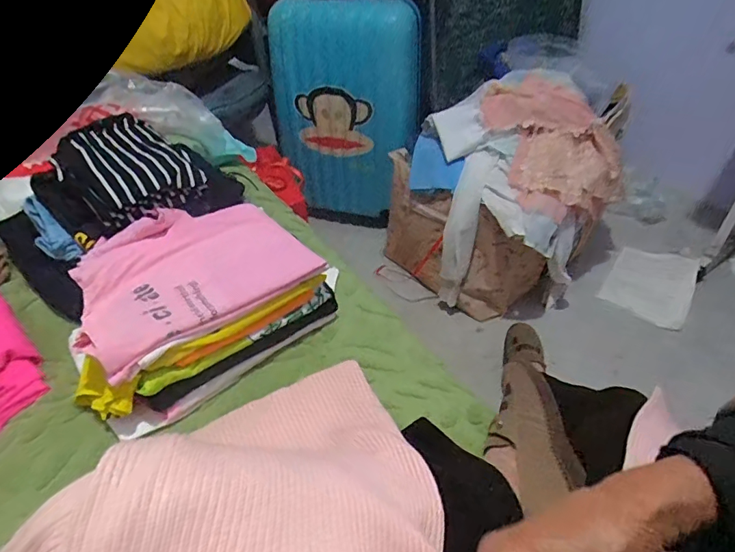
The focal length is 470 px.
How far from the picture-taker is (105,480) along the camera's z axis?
0.286m

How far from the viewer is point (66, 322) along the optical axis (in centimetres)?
66.1

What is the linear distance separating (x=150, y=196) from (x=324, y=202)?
35.76 inches

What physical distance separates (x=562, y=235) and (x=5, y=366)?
3.411 ft

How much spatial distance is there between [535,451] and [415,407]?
14.0 centimetres

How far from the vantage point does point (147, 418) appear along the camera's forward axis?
21.03 inches

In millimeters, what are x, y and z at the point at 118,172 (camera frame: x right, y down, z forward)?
(-331, -137, 627)

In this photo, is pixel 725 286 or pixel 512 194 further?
pixel 725 286

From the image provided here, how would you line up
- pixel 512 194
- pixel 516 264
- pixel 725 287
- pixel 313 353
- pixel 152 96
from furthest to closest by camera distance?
pixel 725 287 → pixel 516 264 → pixel 512 194 → pixel 152 96 → pixel 313 353

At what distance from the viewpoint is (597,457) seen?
59.4cm

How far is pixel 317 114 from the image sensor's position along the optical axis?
1285 millimetres

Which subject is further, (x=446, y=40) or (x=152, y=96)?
(x=446, y=40)

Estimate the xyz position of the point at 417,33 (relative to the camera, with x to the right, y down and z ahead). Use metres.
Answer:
(0.119, -0.579, 1.130)

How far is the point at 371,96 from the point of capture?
1.189 metres

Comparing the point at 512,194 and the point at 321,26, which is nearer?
the point at 512,194

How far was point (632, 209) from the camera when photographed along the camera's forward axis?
1403 mm

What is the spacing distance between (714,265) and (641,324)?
308mm

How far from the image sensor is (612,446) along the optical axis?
1.945 ft

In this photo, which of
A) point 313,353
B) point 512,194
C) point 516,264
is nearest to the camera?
point 313,353

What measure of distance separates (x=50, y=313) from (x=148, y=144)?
0.922ft

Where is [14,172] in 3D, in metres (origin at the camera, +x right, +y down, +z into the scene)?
(-0.596, -0.174, 0.799)

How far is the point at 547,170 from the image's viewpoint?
1009 millimetres

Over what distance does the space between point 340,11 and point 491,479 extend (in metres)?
1.008
